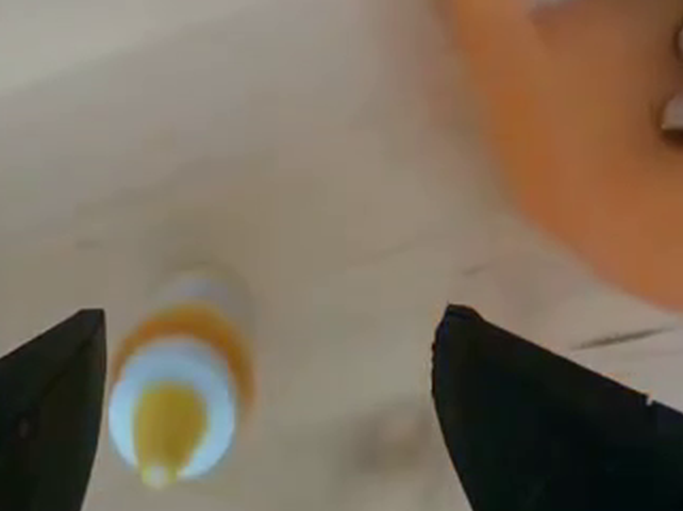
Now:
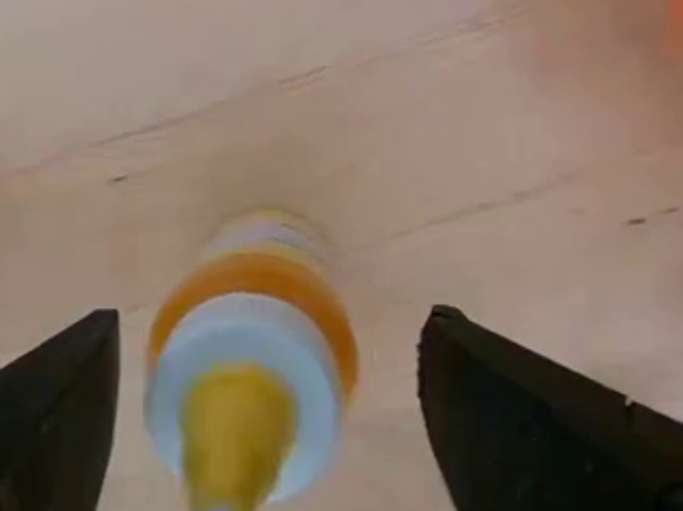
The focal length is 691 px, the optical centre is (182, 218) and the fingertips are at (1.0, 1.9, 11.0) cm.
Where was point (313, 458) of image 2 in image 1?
[217, 452]
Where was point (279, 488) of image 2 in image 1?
[191, 467]
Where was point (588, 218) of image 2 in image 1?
[435, 269]
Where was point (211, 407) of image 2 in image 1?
[151, 415]
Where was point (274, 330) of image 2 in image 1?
[193, 363]
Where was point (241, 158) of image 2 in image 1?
[180, 227]
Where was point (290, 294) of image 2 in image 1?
[209, 336]
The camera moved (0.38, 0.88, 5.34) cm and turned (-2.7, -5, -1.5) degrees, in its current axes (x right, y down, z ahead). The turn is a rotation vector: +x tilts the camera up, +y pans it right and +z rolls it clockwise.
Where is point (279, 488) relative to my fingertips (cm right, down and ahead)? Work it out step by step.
In image 1: (191, 467)
Lens distortion: small
Without the rotation = (191, 467) rotated by (2.7, 5, 1.5) degrees = (245, 433)
Disparity in y = 433 - 488 = -55 px
Pixels from centre = 433 - 218 = 215 px
Depth = (focal length * move down - pixels from centre * move ahead) / disparity = (691 * 0.88 - 215 * 5.34) / (-55) = (608.08 - 1148.1) / (-55) = -540.02 / (-55) = 9.8 cm
Right of the camera = (x - centre x) * depth / focal length = (279 - 182) * 9.8 / 691 = 1.4 cm
Down from the camera = (y - centre y) * depth / focal length = (488 - 218) * 9.8 / 691 = 3.8 cm
From the fingertips = (right, down, depth) - fingertips = (1.4, 3.8, 9.8) - (1.0, 1.9, 11.0) = (0.4, 1.9, -1.2) cm
Between the fingers? maybe
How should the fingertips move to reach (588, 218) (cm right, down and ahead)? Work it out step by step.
In image 1: (435, 269)
Lens distortion: small
Without the rotation = (435, 269) rotated by (2.7, 5, 1.5) degrees = (504, 245)
Disparity in x = 504 - 588 = -84 px
Pixels from centre = 504 - 182 = 322 px
Depth = (focal length * move right - pixels from centre * move ahead) / disparity = (691 * 0.38 - 322 * 5.34) / (-84) = (262.58 - 1719.48) / (-84) = -1456.9 / (-84) = 17.3 cm
Right of the camera = (x - centre x) * depth / focal length = (588 - 182) * 17.3 / 691 = 10.2 cm
Down from the camera = (y - centre y) * depth / focal length = (218 - 218) * 17.3 / 691 = 0.0 cm
From the fingertips = (right, down, depth) - fingertips = (10.2, 0.0, 17.3) - (1.0, 1.9, 11.0) = (9.2, -1.9, 6.3) cm
Between the fingers? no
